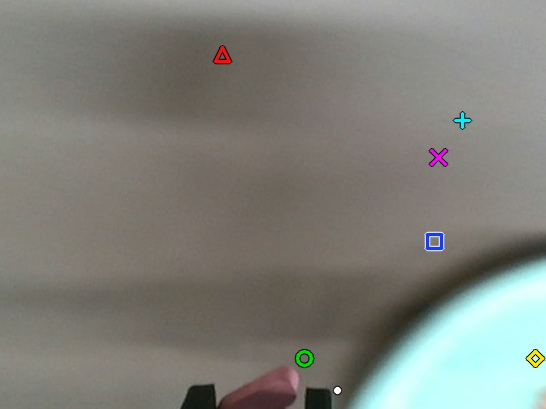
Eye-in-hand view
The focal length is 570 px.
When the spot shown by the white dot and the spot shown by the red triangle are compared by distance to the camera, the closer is the spot shown by the red triangle.
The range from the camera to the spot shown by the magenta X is 21 cm.
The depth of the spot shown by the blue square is 22 cm.
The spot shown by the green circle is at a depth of 23 cm.
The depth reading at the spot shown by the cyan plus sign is 20 cm.
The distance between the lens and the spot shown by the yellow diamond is 23 cm.
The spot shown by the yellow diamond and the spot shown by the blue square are 7 cm apart.
